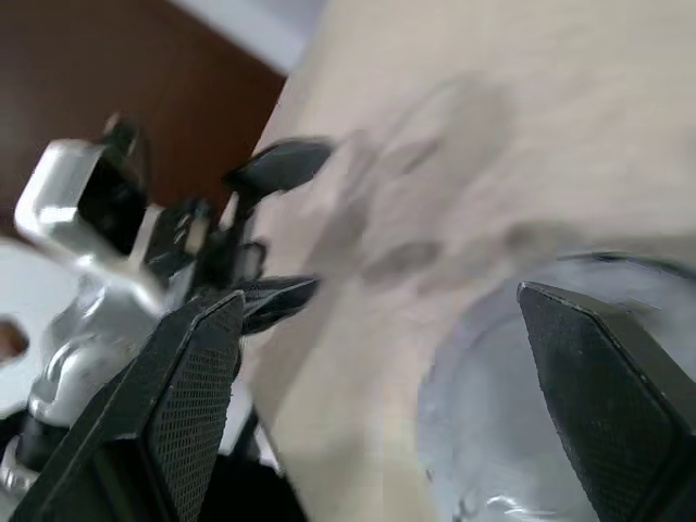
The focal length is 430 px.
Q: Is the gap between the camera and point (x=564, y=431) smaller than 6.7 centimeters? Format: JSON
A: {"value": false}
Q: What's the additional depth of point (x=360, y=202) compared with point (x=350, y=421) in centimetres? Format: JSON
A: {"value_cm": 8.3}
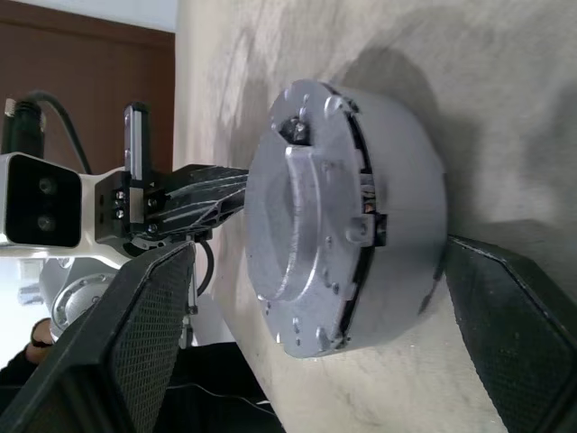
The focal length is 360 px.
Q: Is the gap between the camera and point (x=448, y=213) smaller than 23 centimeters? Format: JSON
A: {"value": true}
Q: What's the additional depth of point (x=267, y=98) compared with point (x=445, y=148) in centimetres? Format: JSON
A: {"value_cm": 12.3}
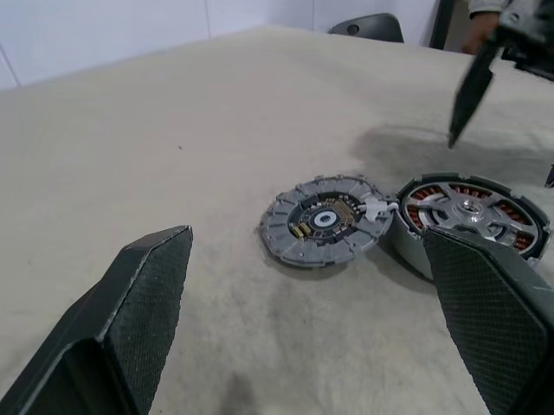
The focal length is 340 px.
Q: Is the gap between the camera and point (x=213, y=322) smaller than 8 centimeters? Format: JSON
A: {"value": false}
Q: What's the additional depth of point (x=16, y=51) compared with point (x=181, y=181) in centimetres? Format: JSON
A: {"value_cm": 22.5}
